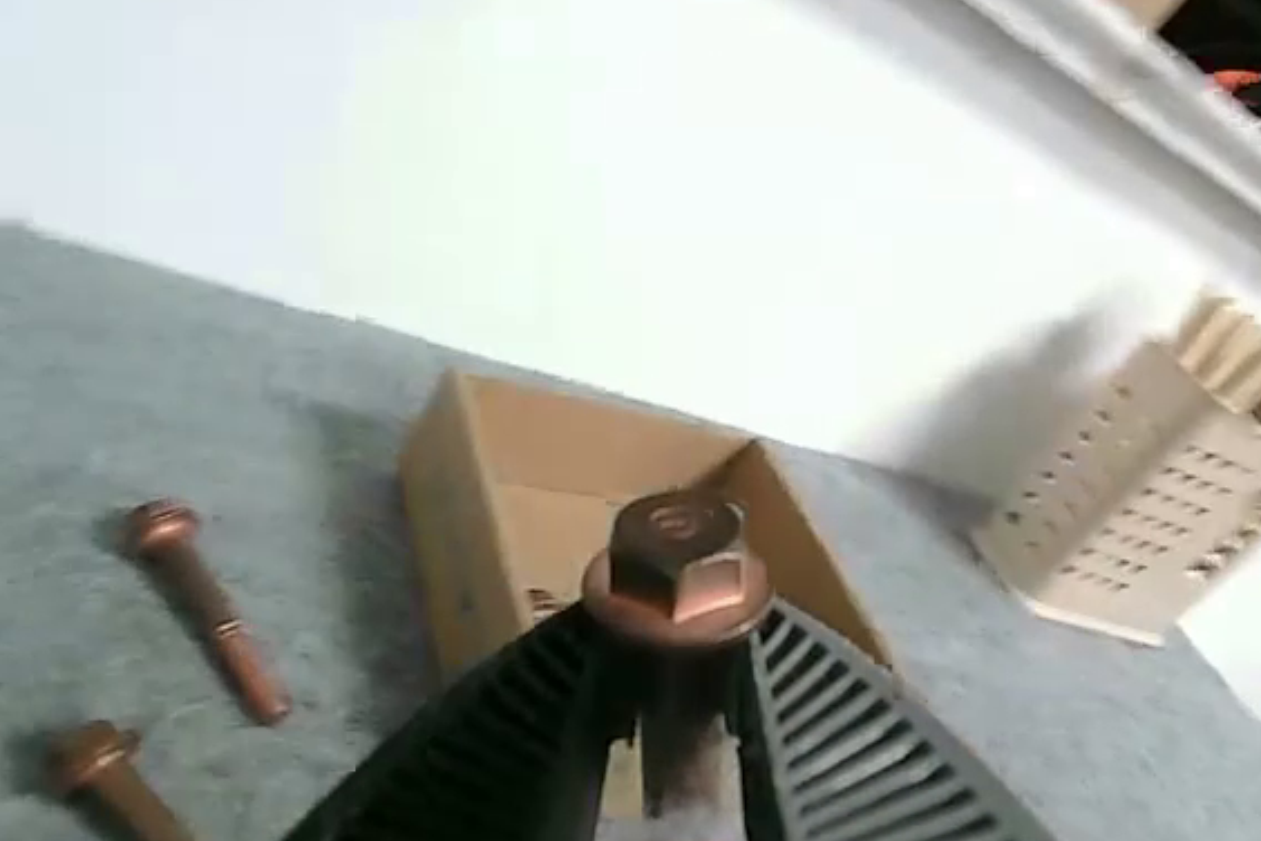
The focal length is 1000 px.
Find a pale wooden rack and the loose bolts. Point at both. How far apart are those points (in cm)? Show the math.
Pale wooden rack: at (1161, 488), depth ≈ 53.7 cm
Loose bolts: at (124, 792), depth ≈ 23.4 cm
Difference across the image ≈ 37.9 cm
Depth difference = 53.7 - 23.4 = 30.3 cm
Distance = √(difference across the image² + depth difference²) = √(37.9² + 30.3²) = 48.5 cm
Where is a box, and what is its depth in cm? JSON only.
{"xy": [472, 528], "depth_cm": 32.5}
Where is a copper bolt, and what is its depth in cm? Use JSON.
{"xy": [676, 567], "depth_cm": 10.9}
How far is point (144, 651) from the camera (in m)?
0.278
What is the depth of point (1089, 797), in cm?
47.2
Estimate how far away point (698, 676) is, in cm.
11.3
